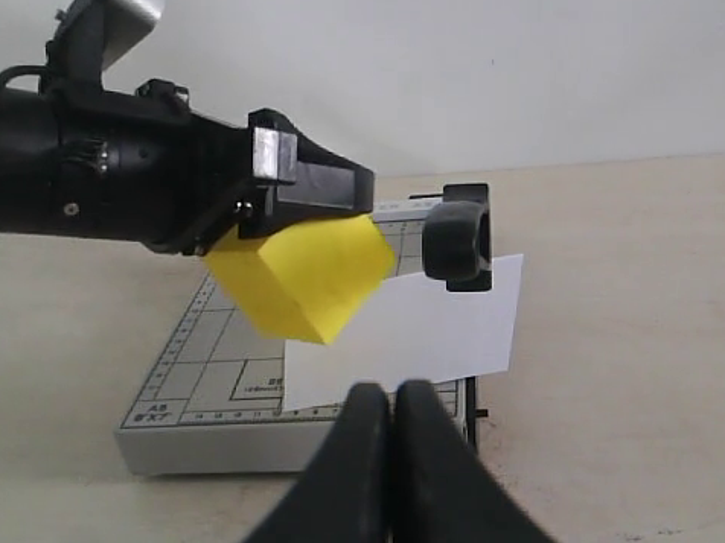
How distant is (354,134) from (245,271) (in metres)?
0.389

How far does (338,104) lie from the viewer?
67.1cm

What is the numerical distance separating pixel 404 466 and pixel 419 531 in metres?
0.015

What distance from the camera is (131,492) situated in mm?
411

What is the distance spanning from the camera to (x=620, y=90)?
624 mm

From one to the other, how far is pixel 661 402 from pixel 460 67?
34.6 cm

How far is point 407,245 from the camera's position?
1.668ft

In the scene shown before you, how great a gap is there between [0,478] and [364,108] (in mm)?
404

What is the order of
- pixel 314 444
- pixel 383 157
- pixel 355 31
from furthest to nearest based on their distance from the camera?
pixel 383 157
pixel 355 31
pixel 314 444

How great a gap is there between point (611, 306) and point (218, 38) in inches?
15.87

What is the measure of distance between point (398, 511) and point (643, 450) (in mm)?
313

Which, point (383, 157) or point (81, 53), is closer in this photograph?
point (81, 53)

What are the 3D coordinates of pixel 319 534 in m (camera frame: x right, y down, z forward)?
(-0.004, 0.026, 0.076)

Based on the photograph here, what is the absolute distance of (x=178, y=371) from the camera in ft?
1.404

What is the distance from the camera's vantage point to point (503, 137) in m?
0.665

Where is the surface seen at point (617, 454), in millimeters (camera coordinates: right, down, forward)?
(128, 91, 377)

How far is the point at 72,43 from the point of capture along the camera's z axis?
0.283m

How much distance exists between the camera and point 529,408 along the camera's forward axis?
0.415m

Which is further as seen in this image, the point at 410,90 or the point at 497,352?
the point at 410,90

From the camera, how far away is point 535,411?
0.412 meters

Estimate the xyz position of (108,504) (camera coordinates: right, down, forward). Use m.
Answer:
(-0.131, 0.121, 0.407)

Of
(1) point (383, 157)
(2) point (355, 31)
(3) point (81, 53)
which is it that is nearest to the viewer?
(3) point (81, 53)

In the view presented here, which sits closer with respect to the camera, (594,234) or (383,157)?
(594,234)
